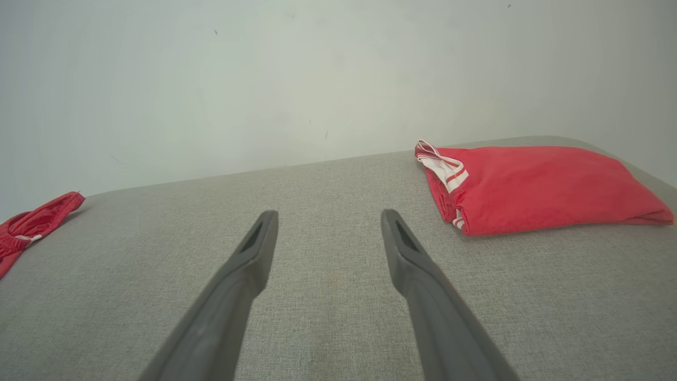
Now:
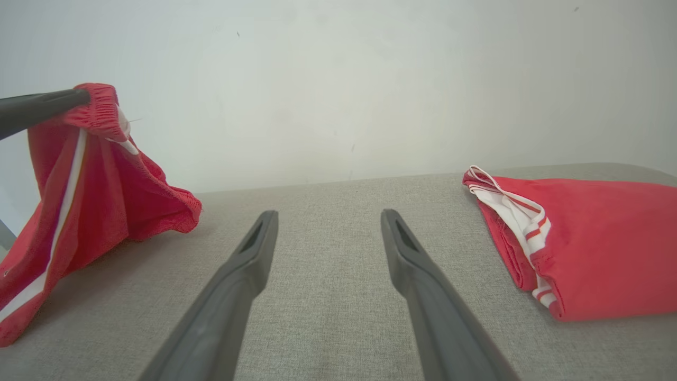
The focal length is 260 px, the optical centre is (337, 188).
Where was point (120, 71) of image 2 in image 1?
[102, 70]
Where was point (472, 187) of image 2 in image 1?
[419, 157]
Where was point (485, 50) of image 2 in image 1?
[435, 44]
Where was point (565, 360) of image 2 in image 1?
[470, 261]
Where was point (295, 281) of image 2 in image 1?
[280, 232]
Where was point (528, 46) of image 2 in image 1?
[470, 39]
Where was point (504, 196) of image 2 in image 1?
[441, 160]
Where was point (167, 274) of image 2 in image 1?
[171, 238]
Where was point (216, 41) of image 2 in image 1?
[195, 39]
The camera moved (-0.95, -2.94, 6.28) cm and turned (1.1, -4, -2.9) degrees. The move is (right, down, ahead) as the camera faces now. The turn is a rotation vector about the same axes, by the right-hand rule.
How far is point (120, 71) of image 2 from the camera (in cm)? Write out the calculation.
Match in image 1: (102, 70)
Lens distortion: too large to triangulate
Depth ≈ 52.4 cm
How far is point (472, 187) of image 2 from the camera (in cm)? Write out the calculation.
Match in image 1: (419, 157)
Lens distortion: small
Without the rotation = (419, 157) rotated by (-1.1, 4, 2.9) degrees = (441, 166)
Shift in x = 441 - 472 = -31 px
Pixels from centre = 441 - 337 = 104 px
Depth = (focal length · move right - pixels from centre · move ahead) / shift = (260 · (-0.95) - 104 · 6.28) / (-31) = (-247 - 653.12) / (-31) = -900.12 / (-31) = 29.0 cm
